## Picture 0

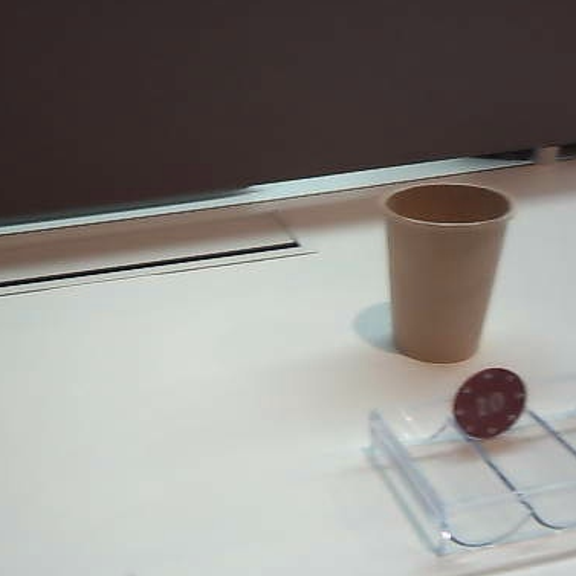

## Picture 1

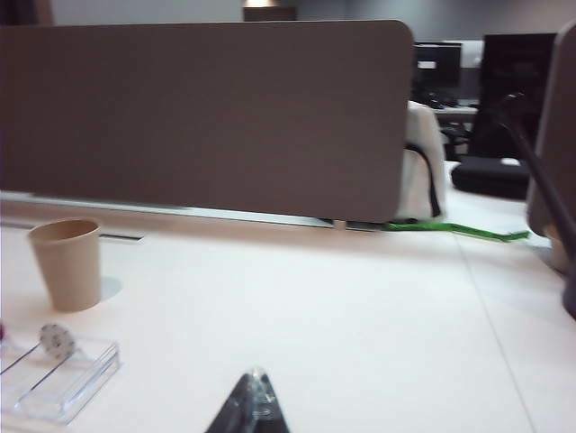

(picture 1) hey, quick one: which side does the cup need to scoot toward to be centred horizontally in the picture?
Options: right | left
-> right
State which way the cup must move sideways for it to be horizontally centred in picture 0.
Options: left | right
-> left
